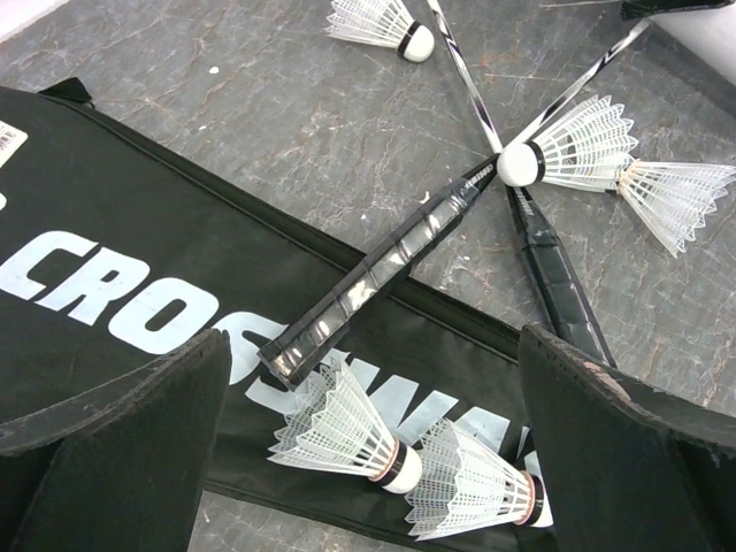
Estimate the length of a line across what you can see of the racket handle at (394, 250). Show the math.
Actual span ≈ 18.9 cm
Edge pixels: (272, 373), (486, 159)
Span in the image = √((486 − 272)² + (373 − 159)²) = 303 px
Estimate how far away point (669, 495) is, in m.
0.072
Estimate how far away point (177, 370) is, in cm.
11.0
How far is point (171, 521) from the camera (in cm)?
10.6
